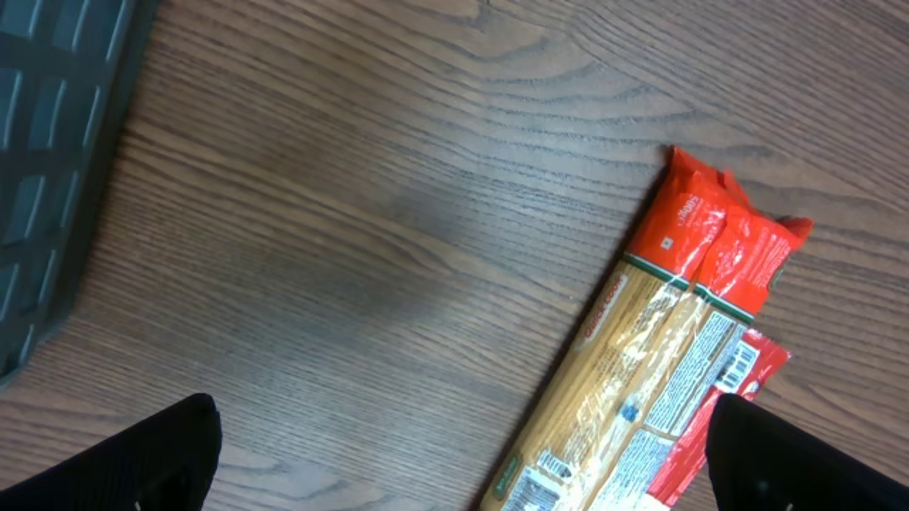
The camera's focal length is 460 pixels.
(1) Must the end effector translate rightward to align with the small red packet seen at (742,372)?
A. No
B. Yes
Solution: B
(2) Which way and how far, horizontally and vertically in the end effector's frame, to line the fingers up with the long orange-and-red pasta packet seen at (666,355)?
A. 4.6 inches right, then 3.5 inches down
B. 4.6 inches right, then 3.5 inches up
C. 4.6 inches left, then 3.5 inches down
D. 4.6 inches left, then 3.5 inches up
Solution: A
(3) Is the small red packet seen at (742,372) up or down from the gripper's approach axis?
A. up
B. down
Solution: B
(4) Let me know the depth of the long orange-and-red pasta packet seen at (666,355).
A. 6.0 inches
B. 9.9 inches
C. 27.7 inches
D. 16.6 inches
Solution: B
